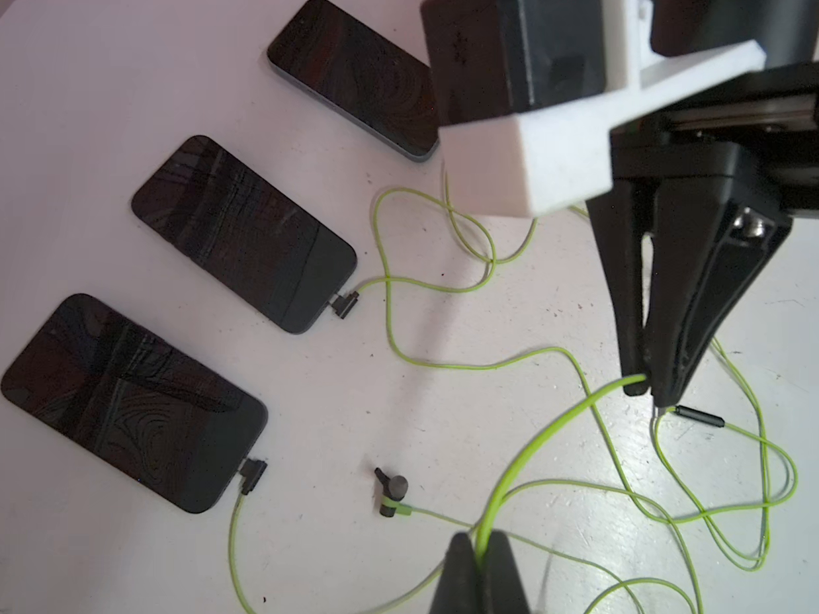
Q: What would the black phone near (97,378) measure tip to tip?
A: It's about 5.9 in long.
